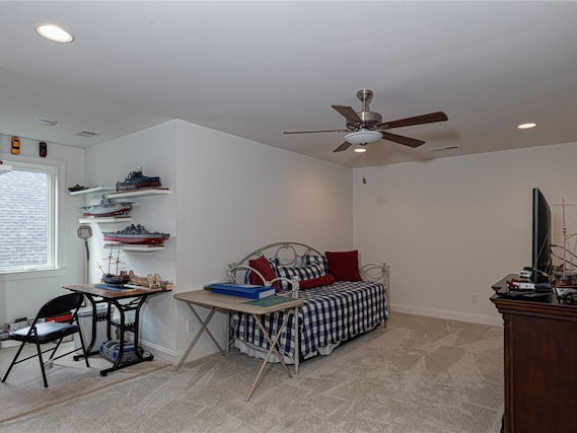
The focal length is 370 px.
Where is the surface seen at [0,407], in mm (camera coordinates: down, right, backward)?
(1390, -2100, -2753)

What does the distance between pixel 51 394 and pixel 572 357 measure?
350cm

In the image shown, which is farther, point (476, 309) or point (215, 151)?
point (476, 309)

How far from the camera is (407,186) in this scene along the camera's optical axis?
5.74m

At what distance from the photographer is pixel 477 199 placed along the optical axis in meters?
5.15

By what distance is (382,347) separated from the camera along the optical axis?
408cm

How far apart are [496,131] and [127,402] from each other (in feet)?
14.1

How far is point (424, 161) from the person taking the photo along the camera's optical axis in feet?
18.3

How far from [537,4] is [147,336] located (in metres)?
4.08

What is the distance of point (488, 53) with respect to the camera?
222 cm

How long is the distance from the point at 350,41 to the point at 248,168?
2.48 meters

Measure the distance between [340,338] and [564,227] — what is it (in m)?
3.05

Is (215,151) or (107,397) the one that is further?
(215,151)

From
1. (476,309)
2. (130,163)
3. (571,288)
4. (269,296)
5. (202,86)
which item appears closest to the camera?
(571,288)

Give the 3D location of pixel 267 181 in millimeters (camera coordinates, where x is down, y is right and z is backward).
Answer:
(-441, -263, -4655)

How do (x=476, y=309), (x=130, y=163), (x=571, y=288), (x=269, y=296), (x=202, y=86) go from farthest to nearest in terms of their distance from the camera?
(x=476, y=309) > (x=130, y=163) > (x=269, y=296) > (x=202, y=86) > (x=571, y=288)

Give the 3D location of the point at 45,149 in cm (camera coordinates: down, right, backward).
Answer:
(-81, -295, -457)

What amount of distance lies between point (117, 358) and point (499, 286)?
10.8 ft

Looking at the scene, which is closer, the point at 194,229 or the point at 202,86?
the point at 202,86

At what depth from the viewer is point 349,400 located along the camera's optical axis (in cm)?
286

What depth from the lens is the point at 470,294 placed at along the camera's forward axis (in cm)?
516

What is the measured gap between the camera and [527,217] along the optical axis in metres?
4.76

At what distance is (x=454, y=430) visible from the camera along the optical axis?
7.98ft
